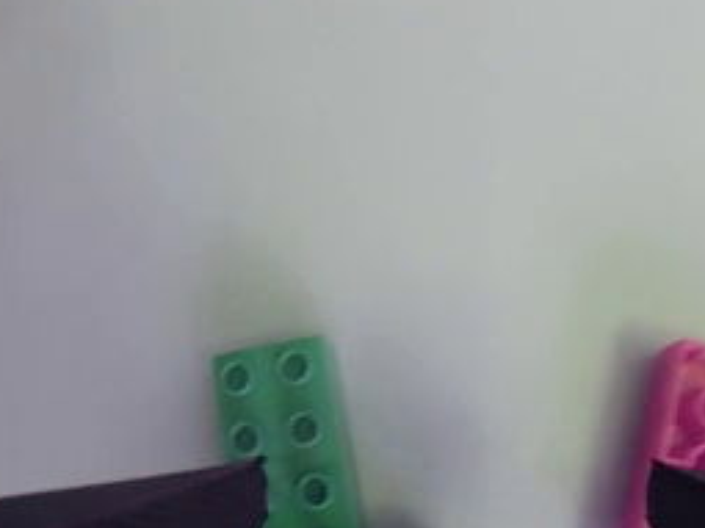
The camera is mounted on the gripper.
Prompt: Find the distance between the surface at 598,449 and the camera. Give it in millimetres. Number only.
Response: 161

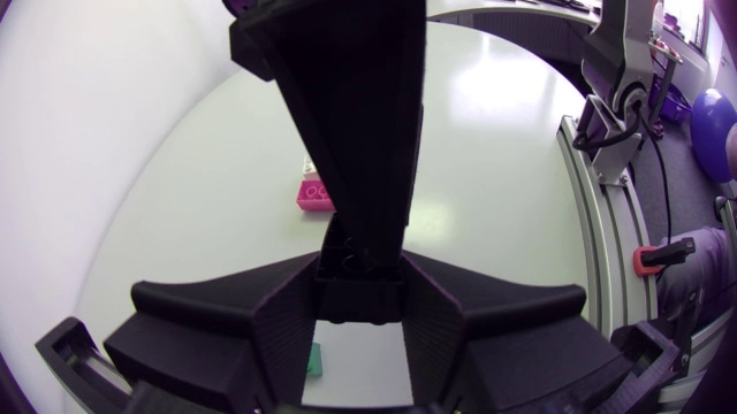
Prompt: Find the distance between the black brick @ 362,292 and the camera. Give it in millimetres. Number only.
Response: 89

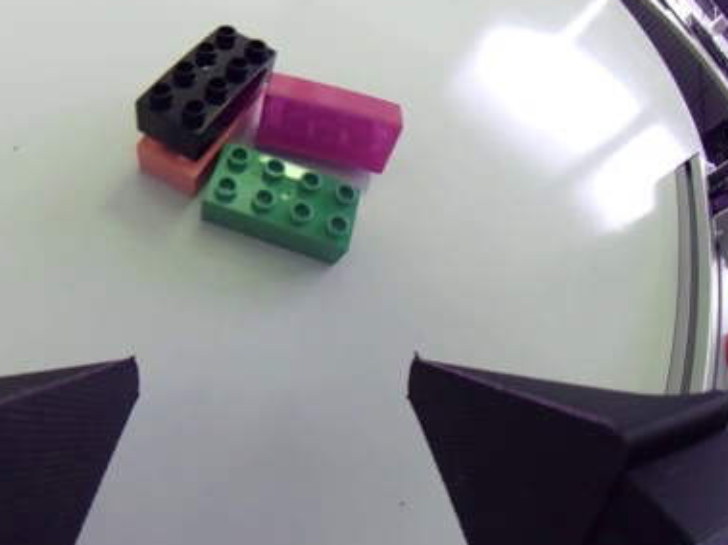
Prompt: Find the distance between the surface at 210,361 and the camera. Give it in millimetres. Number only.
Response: 163

